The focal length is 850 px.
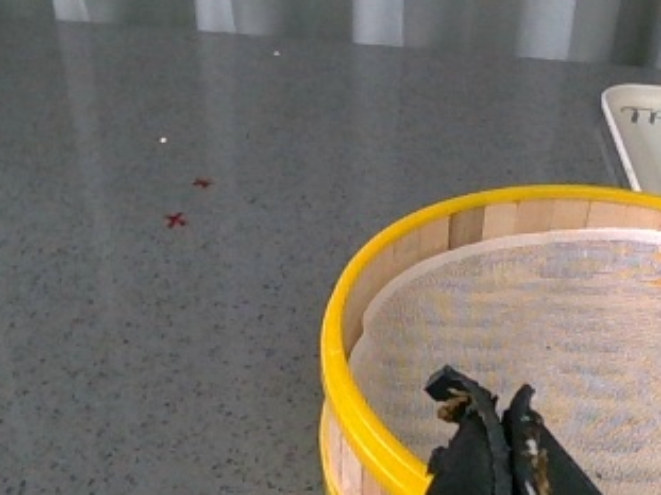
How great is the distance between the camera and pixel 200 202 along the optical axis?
0.517m

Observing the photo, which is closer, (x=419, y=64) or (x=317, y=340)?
(x=317, y=340)

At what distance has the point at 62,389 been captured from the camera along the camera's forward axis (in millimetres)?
375

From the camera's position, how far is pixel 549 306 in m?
0.368

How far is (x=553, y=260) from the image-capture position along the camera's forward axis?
0.390m

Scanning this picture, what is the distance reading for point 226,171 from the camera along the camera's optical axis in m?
0.553

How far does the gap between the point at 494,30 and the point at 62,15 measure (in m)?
0.401

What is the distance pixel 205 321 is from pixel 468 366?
0.458ft

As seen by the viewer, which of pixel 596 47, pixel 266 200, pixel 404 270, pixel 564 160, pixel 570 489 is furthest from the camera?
pixel 596 47

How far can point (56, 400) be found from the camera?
1.214ft

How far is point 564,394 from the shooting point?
0.322m

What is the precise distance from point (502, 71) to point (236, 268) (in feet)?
1.199

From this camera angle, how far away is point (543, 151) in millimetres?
579

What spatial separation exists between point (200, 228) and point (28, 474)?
18.9 centimetres

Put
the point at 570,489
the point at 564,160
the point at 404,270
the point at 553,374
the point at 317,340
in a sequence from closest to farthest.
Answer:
the point at 570,489 → the point at 553,374 → the point at 404,270 → the point at 317,340 → the point at 564,160

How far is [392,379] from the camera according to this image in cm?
32.7

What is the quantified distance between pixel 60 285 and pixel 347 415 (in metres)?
0.228

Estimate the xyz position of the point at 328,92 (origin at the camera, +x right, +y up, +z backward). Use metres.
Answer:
(-0.001, 0.122, -0.675)

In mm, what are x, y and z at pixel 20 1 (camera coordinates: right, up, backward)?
(-291, 233, -831)

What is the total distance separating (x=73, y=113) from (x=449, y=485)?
597 mm

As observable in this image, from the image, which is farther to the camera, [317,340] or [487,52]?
[487,52]

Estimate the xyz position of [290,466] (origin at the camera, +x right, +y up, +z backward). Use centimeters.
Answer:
(-1.5, -8.6, -33.4)

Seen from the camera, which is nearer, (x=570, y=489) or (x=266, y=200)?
(x=570, y=489)
